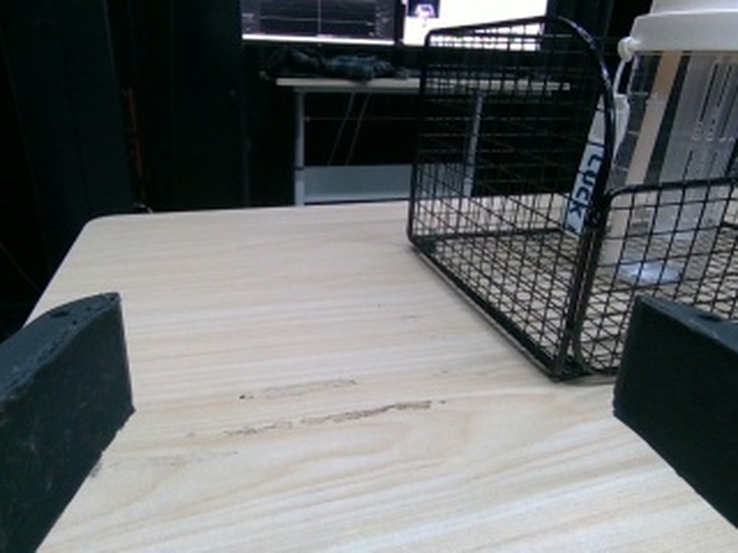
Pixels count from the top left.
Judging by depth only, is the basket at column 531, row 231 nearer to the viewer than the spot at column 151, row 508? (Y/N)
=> N
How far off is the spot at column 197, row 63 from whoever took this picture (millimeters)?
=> 1521 millimeters
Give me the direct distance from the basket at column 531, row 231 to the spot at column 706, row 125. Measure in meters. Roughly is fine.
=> 0.13 meters
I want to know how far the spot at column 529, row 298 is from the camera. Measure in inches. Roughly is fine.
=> 14 inches
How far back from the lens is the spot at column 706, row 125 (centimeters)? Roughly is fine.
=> 31 centimeters
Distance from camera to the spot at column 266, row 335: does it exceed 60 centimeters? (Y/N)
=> N
